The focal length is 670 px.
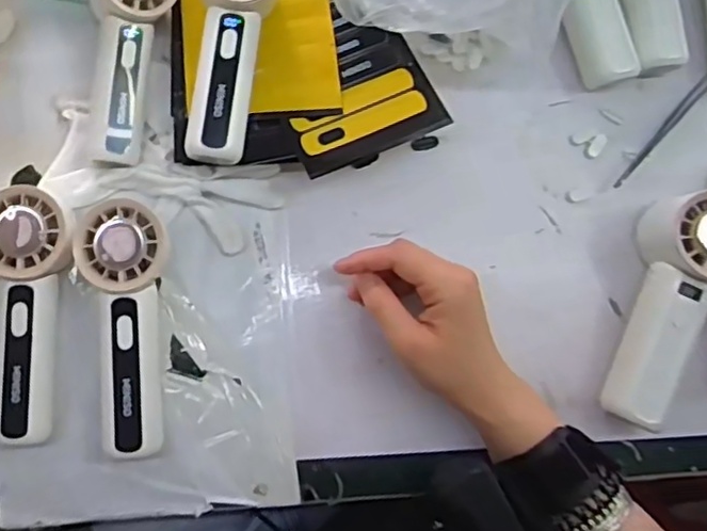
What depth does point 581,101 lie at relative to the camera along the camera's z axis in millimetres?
537

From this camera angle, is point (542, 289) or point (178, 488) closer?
point (178, 488)

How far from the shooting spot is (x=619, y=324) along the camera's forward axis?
52.7cm

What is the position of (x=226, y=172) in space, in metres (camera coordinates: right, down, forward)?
(-0.090, -0.066, 0.462)

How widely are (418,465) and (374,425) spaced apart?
3.5cm

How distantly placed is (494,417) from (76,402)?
0.861 ft

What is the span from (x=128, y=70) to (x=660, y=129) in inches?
15.66

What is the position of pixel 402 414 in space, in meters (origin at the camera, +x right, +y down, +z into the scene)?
(0.028, 0.096, 0.486)

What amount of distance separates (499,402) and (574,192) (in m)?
0.17

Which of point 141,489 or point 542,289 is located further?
point 542,289

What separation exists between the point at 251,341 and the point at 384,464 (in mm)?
116

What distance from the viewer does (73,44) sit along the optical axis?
468 millimetres

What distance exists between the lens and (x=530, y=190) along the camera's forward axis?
527 millimetres

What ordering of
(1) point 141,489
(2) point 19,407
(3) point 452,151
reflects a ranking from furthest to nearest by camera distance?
(3) point 452,151 > (1) point 141,489 > (2) point 19,407

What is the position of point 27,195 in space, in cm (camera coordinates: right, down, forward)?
(-20.7, -4.3, 39.5)

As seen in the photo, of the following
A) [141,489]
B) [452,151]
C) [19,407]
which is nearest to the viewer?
[19,407]

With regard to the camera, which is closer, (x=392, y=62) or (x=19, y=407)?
(x=19, y=407)

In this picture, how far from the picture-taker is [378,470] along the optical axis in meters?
0.48

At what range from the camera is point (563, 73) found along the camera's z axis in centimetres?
53.2

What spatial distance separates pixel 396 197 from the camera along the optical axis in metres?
0.50

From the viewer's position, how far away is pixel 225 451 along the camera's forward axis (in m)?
0.46

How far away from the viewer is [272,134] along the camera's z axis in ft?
1.48

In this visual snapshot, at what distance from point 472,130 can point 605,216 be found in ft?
0.37
